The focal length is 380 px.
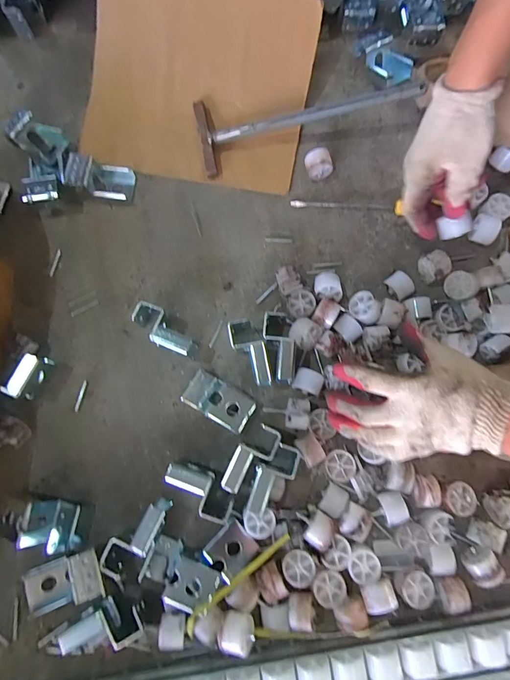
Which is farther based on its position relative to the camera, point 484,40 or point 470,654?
point 470,654

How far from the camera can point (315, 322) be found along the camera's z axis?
1.534 ft

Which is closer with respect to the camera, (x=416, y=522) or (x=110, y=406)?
(x=416, y=522)

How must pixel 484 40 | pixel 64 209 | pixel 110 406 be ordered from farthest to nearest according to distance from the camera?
pixel 64 209 → pixel 110 406 → pixel 484 40

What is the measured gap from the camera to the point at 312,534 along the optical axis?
416 millimetres

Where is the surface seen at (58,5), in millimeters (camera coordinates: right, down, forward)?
(-293, -498, 568)

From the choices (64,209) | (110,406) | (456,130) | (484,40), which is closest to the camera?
(484,40)

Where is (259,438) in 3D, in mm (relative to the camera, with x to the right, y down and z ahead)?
(6, 121, 468)

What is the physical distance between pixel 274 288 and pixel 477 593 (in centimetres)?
43.7

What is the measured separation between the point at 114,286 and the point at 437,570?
1.681 ft

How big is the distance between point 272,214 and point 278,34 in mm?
241

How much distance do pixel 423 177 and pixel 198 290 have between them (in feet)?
0.962

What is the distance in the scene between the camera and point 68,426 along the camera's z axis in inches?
18.45

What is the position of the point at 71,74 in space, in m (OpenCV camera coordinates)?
(-0.278, -0.403, 0.579)

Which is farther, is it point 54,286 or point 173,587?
point 54,286

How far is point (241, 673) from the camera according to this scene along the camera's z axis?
379 millimetres

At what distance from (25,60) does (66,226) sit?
294mm

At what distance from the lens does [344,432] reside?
0.407m

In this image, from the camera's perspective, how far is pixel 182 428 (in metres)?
0.470

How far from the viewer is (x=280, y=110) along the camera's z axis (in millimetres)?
544

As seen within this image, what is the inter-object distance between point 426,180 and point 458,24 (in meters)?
0.361

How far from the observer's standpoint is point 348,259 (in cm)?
51.3

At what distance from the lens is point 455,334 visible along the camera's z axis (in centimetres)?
46.2
